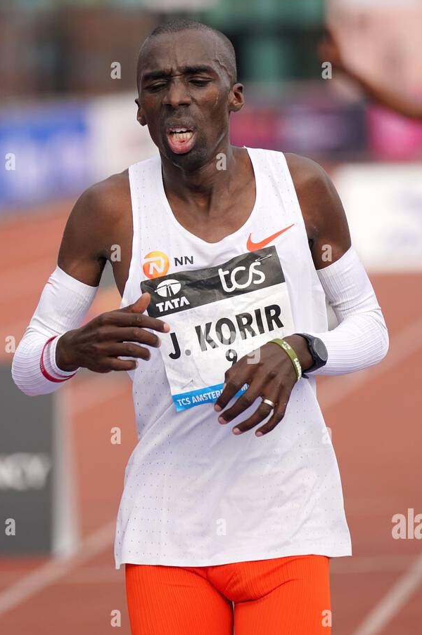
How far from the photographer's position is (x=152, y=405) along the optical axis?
410cm

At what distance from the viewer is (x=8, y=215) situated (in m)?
30.4

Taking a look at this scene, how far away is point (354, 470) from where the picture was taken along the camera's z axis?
458 inches

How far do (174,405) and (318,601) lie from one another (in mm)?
559

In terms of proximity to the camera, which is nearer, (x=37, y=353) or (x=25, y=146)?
(x=37, y=353)

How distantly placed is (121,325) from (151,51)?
2.09 ft

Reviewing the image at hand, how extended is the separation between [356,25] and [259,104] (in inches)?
230

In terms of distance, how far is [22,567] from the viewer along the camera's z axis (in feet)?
31.2

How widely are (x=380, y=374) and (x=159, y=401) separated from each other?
11.5 m

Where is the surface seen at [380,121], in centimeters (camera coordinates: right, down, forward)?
(355, -410, 3717)

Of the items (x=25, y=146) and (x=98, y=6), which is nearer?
(x=25, y=146)

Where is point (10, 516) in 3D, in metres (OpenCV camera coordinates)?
(-1.10, 1.10, 9.70)

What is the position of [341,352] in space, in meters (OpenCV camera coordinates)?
(0.30, 0.08, 4.06)

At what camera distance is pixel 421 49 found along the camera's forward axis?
42.0m

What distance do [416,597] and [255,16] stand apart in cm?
4054

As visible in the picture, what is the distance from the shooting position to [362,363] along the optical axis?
4.16m

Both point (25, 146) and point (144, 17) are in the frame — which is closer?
point (25, 146)

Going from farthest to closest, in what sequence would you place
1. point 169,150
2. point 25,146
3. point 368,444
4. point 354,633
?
point 25,146 → point 368,444 → point 354,633 → point 169,150

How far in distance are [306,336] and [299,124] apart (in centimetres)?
3157

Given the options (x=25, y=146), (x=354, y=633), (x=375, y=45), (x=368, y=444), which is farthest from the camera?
(x=375, y=45)

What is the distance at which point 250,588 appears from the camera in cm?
400

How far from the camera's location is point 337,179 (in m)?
20.2

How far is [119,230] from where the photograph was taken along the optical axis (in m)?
4.07
